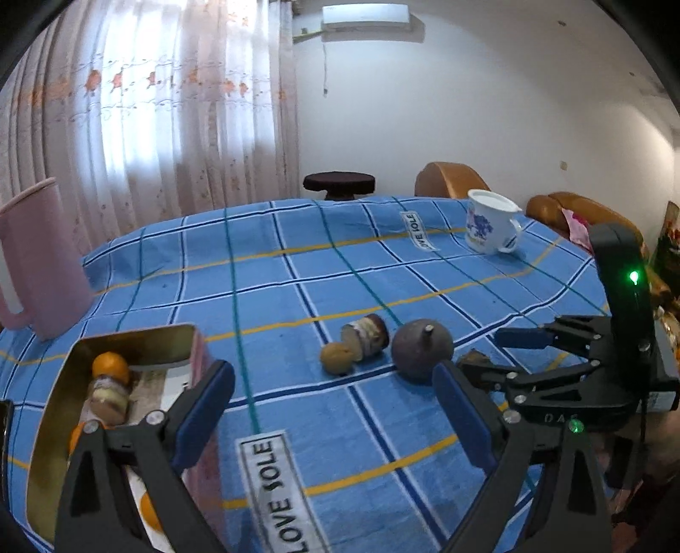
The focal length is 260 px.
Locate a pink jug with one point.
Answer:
(38, 260)

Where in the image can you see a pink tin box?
(55, 421)

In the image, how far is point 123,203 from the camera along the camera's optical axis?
2.556ft

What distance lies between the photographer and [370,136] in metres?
2.130

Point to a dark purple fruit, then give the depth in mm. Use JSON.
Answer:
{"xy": [421, 347], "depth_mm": 176}

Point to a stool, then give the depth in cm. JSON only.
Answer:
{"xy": [338, 183], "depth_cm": 190.4}

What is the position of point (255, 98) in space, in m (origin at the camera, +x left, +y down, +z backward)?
(0.586, -1.454, -1.510)

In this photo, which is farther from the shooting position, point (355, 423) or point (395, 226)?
point (395, 226)

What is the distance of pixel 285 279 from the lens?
324mm

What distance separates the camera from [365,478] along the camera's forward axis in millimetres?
130

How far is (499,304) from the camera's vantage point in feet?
0.890

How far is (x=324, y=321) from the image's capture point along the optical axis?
25.7 centimetres

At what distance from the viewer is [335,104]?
200.9 centimetres

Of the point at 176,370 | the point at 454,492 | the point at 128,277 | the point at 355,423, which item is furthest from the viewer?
the point at 128,277

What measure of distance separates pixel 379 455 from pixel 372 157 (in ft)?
8.328

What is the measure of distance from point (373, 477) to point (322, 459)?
35mm

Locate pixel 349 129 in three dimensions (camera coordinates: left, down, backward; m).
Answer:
(-0.158, -1.541, -2.130)

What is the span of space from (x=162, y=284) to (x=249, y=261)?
134 millimetres

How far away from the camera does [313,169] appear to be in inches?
94.15

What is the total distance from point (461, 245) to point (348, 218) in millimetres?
214

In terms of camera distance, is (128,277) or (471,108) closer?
(128,277)

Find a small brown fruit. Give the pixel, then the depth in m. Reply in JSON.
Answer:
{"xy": [336, 360], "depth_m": 0.197}

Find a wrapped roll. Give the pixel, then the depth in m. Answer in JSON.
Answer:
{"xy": [368, 338], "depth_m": 0.200}
